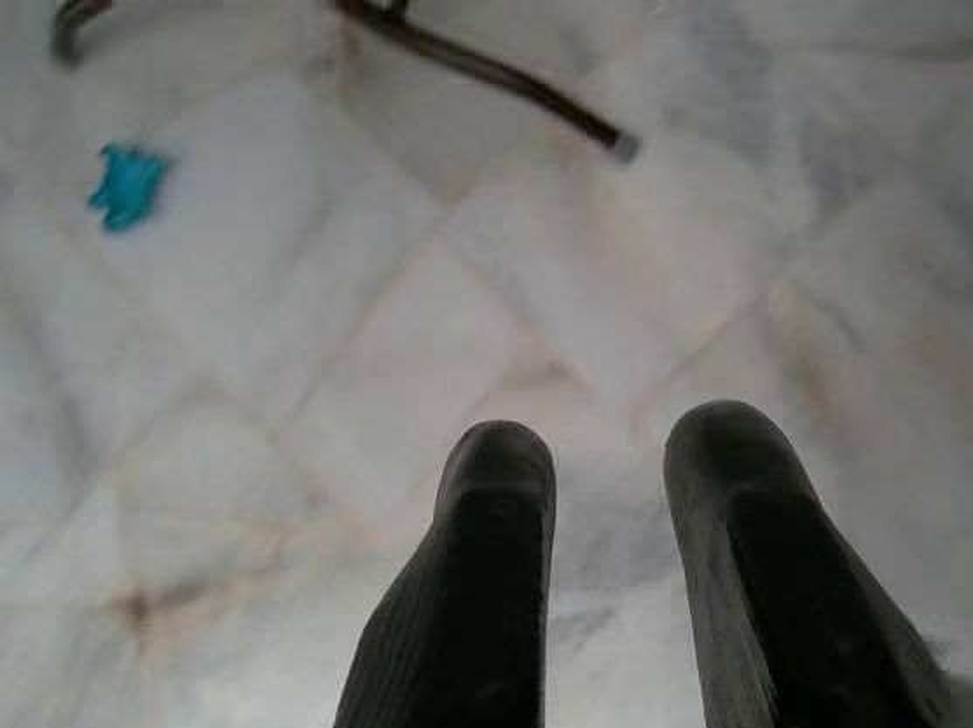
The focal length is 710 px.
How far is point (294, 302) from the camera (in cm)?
72.8
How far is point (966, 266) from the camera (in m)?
0.644
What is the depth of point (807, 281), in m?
0.654
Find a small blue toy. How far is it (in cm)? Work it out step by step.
Position in the image: (133, 173)
Endpoints: (108, 230), (139, 148)
Size in the image = √((139 - 108)² + (230 - 148)²) = 88 px
Real size ≈ 9.8 cm
Distance = focal length × real size / size in the image = 710 × 9.8 / 88 = 79.1 cm
